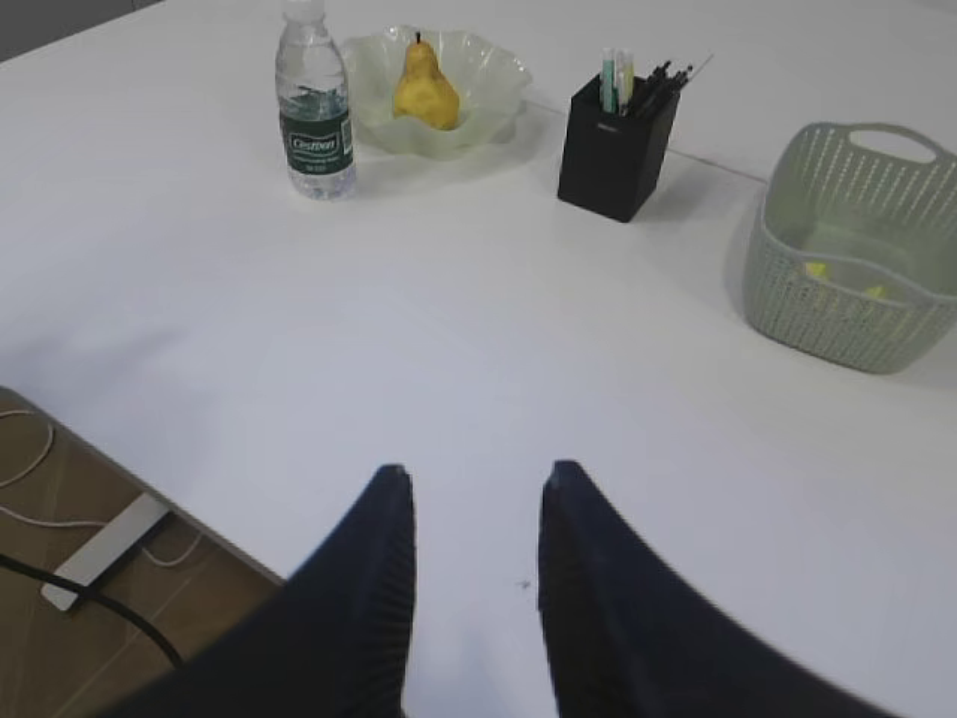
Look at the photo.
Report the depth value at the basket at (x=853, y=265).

0.480 metres

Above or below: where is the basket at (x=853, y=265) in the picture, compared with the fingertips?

Above

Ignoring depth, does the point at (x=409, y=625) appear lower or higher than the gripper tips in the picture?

Lower

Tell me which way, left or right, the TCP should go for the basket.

Right

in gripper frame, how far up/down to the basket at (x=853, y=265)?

0.087 metres down

